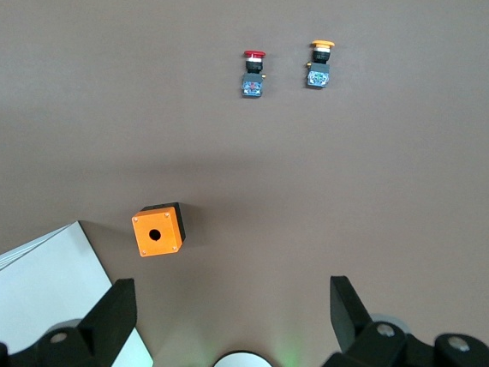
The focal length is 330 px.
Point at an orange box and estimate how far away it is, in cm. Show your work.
Position in the image: (160, 234)
Edges: (153, 206), (163, 253)
Size in pixels = √((163 - 153)² + (253 - 206)²) = 48 px
Real size ≈ 9.0 cm
Distance = focal length × real size / size in pixels = 330 × 9.0 / 48 = 61.9 cm
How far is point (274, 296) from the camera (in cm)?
68.5
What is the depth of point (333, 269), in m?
0.670
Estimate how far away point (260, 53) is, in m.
0.574
